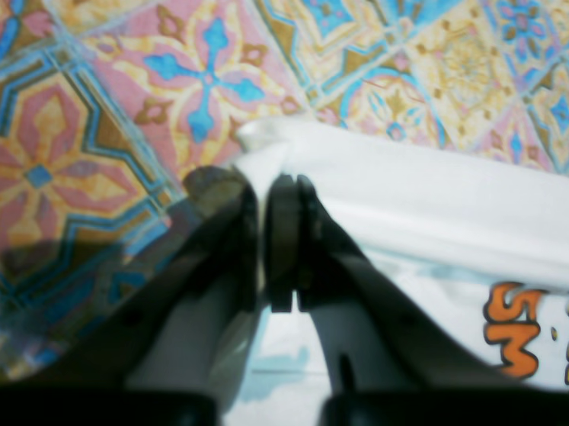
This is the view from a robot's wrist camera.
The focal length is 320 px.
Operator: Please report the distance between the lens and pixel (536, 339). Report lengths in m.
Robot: About 0.237 metres.
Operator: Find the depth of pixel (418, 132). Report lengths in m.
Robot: About 0.216 metres.
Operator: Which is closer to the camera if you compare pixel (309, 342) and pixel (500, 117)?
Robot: Pixel (309, 342).
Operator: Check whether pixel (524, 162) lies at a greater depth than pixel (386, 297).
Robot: Yes.
